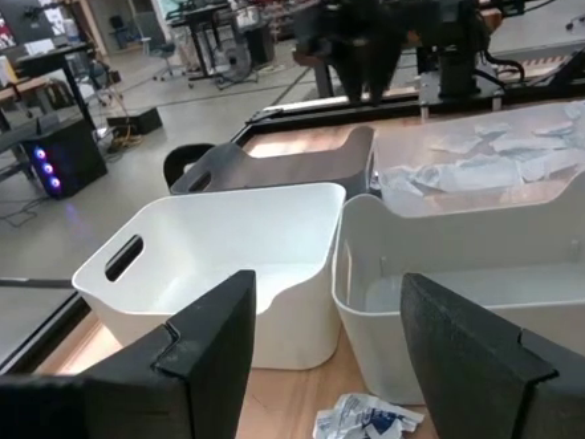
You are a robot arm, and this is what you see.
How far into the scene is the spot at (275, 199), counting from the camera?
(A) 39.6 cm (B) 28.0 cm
(A)

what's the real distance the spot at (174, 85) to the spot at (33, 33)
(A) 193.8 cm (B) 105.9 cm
(A)

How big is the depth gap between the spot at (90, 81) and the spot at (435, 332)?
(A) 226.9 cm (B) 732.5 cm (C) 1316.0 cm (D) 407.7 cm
(D)

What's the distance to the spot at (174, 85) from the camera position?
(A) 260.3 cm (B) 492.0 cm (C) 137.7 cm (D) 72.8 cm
(B)

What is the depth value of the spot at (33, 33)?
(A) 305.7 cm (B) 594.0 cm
(A)

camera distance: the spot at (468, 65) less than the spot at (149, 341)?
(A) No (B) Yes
(A)

